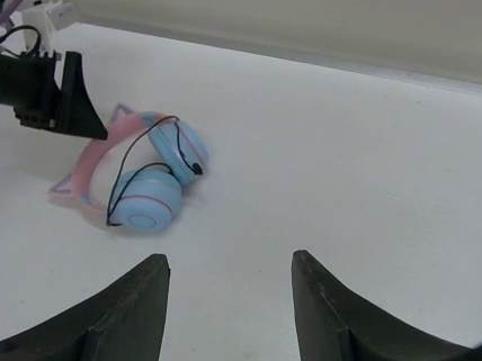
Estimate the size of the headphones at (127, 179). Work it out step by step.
Actual size ≈ 15.1 cm
Endpoints: (105, 214), (167, 116)
Size in pixels = √((167 - 105)² + (214 - 116)²) = 116 px
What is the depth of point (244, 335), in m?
0.497
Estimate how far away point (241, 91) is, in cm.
67.8
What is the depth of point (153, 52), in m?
0.746
